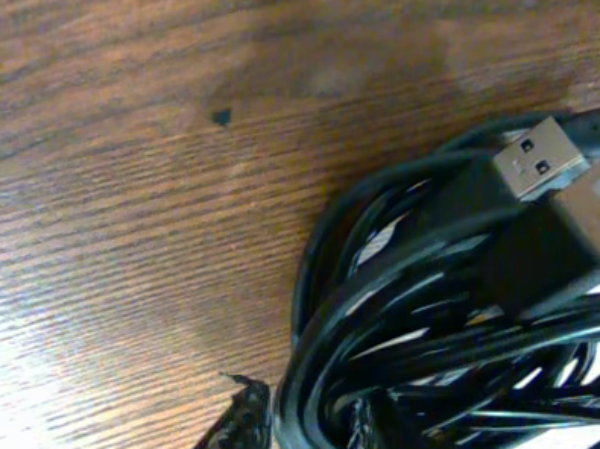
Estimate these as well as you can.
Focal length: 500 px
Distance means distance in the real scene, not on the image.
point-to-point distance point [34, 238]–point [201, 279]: 34 millimeters
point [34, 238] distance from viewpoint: 99 millimeters
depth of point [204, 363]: 117 millimeters
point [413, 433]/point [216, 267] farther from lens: Point [216, 267]
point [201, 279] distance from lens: 109 millimeters
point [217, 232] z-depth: 107 millimeters
